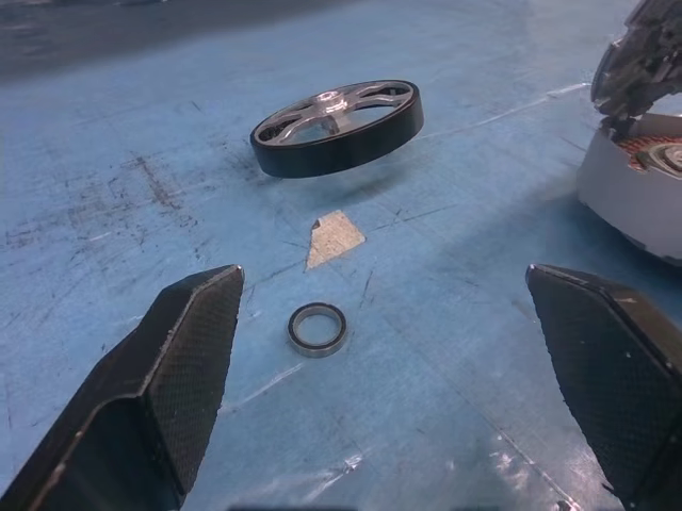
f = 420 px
The camera depth at the paper scrap at (334, 235) is 176 millimetres.
In this image, the depth of the point at (585, 294) is roughly 77 millimetres.
The 3D distance between the paper scrap at (334, 235) and the point at (161, 250) comes to 72 millimetres.
From the point at (167, 251) to the point at (460, 344) it is 120 millimetres.
